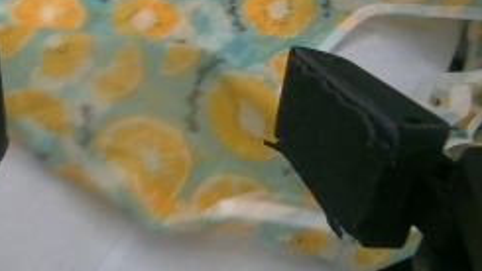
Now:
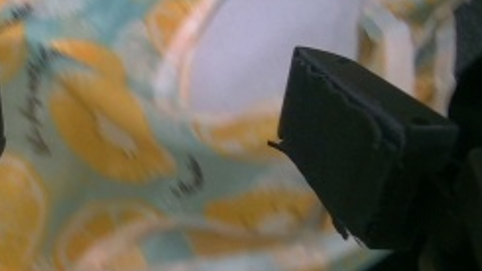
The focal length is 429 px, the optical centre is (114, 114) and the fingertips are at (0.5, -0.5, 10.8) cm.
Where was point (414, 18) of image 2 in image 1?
[478, 98]
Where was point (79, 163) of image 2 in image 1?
[218, 141]
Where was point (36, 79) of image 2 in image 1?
[202, 77]
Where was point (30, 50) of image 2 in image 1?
[204, 56]
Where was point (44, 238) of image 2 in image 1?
[185, 187]
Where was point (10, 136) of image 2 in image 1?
[173, 115]
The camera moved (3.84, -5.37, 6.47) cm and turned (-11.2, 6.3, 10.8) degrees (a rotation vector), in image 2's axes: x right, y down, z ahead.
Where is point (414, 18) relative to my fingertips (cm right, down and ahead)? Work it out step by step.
In image 1: (478, 98)
Lens distortion: small
Without the rotation = (478, 98) rotated by (11.2, -6.3, -10.8) degrees = (400, -44)
Parallax in y = -44 - 18 = -62 px
Pixels from centre = -44 - 114 = -158 px
Depth = (focal length * move down - pixels from centre * move ahead) / parallax = (429 * (-5.37) - (-158) * 6.47) / (-62) = (-2303.73 - (-1022.26)) / (-62) = -1281.47 / (-62) = 20.7 cm
Right of the camera ~ 14.7 cm
Down from the camera ~ -4.7 cm
Offset = (right, down, depth) - fingertips = (14.7, -4.7, 20.7) - (0.5, -0.5, 10.8) = (14.2, -4.2, 9.9) cm
Between the fingers? no
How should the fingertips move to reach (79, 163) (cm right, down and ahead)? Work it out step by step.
In image 1: (218, 141)
Lens distortion: small
Without the rotation = (218, 141) rotated by (11.2, -6.3, -10.8) degrees = (165, 42)
Parallax in y = 42 - 163 = -121 px
Pixels from centre = 42 - 114 = -72 px
Depth = (focal length * move down - pixels from centre * move ahead) / parallax = (429 * (-5.37) - (-72) * 6.47) / (-121) = (-2303.73 - (-465.84)) / (-121) = -1837.89 / (-121) = 15.2 cm
Right of the camera = (x - centre x) * depth / focal length = (79 - 114) * 15.2 / 429 = -1.2 cm
Down from the camera = (y - centre y) * depth / focal length = (163 - 114) * 15.2 / 429 = 1.7 cm
Offset = (right, down, depth) - fingertips = (-1.2, 1.7, 15.2) - (0.5, -0.5, 10.8) = (-1.7, 2.2, 4.4) cm
Between the fingers? no
